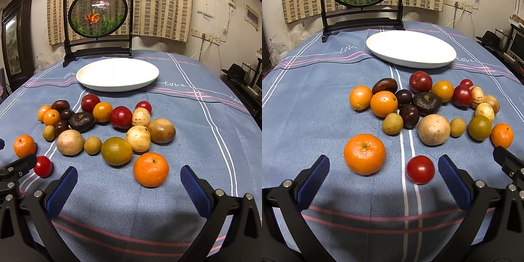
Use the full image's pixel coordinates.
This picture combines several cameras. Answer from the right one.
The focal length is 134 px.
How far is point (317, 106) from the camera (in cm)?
21.2
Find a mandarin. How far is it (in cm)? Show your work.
Position in the image: (364, 154)
Endpoints: (346, 144), (383, 164)
Size in the image = sqrt((383 - 346)**2 + (164 - 144)**2) = 42 px
Physical size ~ 4.3 cm
Distance from the camera = focal length * physical size / size in the image = 134 * 4.3 / 42 = 13.7 cm
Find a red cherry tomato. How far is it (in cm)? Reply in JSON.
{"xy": [420, 170], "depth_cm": 12.3}
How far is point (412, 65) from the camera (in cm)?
26.0
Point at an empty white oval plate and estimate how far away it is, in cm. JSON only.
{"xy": [411, 47], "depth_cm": 36.4}
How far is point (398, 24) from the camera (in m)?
0.499
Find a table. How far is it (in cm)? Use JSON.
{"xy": [274, 131], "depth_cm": 17.6}
